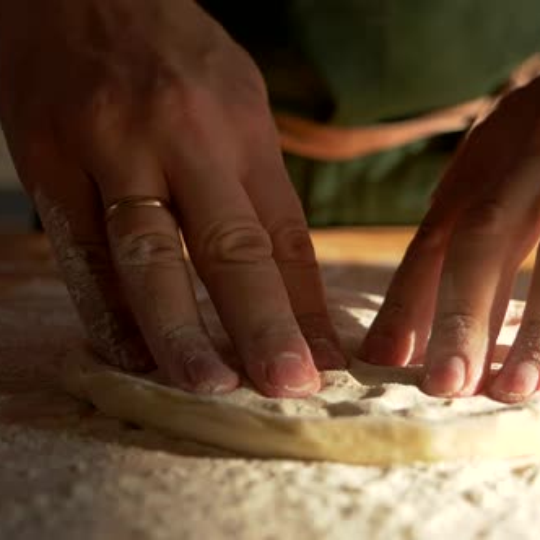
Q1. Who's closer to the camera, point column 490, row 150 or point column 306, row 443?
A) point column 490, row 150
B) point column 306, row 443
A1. B

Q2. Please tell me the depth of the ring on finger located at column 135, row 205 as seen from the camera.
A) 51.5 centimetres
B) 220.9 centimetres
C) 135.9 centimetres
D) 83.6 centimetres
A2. A

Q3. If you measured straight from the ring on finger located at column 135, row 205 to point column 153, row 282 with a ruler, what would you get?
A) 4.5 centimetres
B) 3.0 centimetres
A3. B

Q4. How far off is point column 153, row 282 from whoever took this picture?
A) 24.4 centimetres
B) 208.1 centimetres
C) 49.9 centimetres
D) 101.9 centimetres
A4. C

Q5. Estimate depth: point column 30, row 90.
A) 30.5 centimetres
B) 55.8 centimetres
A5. B

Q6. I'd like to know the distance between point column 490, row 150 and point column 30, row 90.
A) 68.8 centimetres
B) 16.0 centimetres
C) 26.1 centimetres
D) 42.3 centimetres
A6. B

